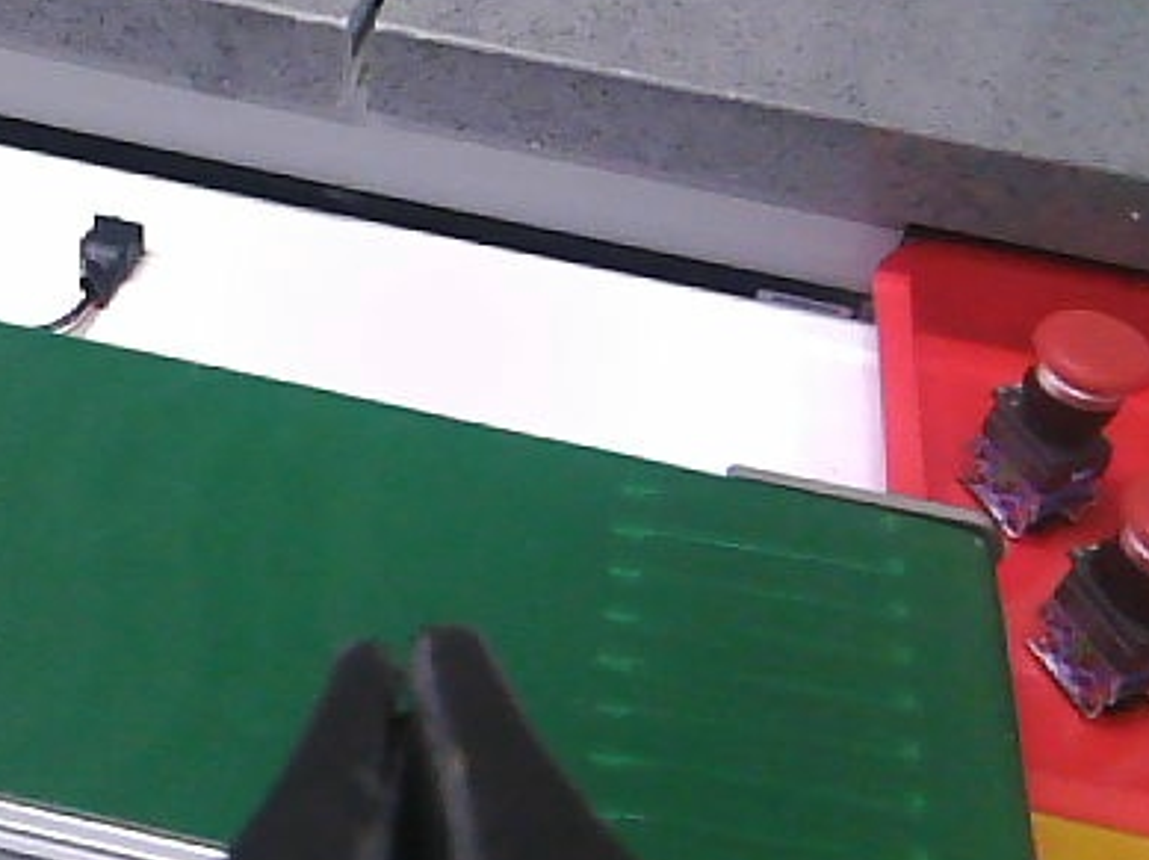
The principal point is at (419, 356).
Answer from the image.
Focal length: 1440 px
**Question:** Give the red button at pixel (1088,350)'s coordinates in the camera frame, in m, with axes x right, y down, z forward.
**Answer:** (0.212, -0.002, 0.459)

